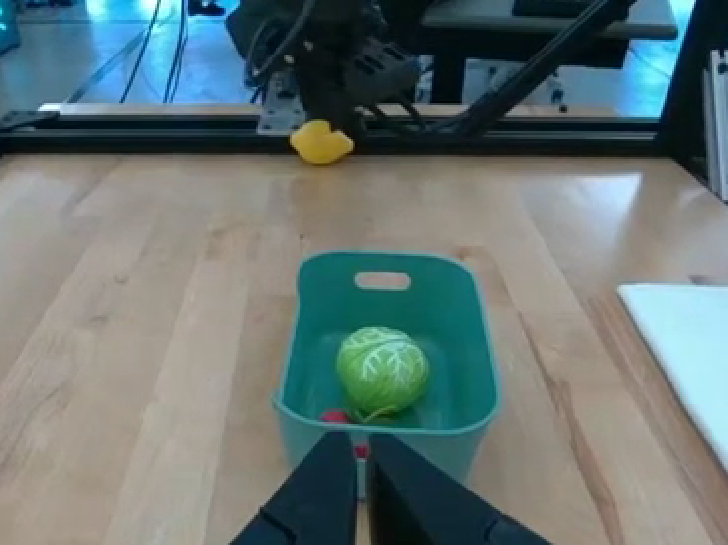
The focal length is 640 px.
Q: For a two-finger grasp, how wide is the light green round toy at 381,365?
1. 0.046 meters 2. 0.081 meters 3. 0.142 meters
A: 1.
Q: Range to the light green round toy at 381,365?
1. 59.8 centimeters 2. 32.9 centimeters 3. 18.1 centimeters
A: 2.
